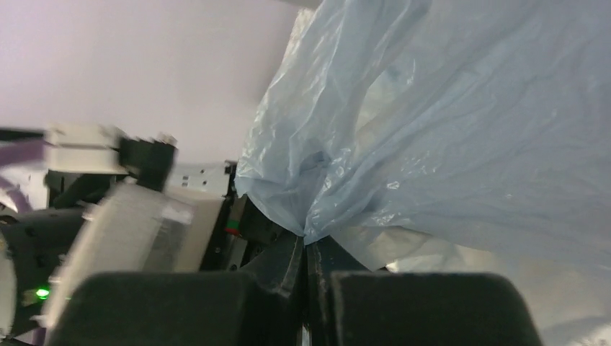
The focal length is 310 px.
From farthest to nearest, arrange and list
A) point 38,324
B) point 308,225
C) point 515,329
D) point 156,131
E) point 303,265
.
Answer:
point 156,131
point 38,324
point 308,225
point 303,265
point 515,329

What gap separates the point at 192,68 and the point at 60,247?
64.7 cm

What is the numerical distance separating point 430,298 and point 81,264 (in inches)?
3.78

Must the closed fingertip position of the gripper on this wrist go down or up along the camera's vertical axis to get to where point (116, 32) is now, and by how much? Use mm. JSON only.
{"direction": "up", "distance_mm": 307}

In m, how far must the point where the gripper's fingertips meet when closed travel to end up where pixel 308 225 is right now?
0.033

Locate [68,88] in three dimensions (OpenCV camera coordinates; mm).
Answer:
(-497, -182, 636)

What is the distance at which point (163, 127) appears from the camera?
760 mm

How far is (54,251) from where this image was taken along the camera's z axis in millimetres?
143

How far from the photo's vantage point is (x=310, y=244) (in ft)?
0.322

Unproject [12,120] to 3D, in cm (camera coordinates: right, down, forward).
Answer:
(-60.8, -11.5, 63.4)

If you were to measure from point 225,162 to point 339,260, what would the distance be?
0.466 metres

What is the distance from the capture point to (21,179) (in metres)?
0.280

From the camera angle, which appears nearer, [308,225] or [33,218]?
[308,225]

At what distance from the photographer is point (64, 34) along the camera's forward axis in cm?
58.6

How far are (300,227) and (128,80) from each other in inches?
28.19

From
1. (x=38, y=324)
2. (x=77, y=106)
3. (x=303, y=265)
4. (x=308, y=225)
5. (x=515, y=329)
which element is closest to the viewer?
(x=515, y=329)

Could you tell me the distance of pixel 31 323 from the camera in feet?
0.441

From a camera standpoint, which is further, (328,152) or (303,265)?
(328,152)

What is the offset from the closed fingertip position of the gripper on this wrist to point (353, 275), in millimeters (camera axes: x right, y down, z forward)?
(6, -8, -117)

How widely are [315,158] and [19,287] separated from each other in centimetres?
13.7

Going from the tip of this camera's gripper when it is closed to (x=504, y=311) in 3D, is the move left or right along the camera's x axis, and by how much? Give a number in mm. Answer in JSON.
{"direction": "right", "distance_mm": 20}

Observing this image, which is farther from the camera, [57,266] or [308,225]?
[57,266]

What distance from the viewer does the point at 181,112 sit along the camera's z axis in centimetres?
75.8

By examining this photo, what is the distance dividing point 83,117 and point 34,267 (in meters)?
0.680

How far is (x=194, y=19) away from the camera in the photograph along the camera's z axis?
65.5cm

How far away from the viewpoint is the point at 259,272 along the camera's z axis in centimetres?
7.5

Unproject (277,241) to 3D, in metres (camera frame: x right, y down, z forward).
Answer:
(-0.010, 0.021, 0.100)
